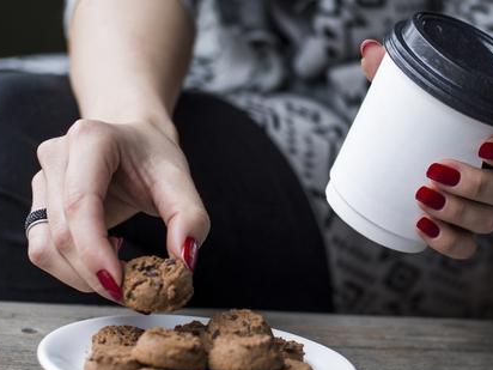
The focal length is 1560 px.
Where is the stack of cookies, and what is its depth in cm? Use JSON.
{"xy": [204, 362], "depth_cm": 80.3}
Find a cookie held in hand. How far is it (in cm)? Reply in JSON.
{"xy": [157, 284], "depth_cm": 83.6}
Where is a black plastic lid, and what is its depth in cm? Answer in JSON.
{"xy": [466, 70], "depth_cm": 87.0}
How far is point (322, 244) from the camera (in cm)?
123.7
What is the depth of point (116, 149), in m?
0.900
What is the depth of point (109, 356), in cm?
79.7
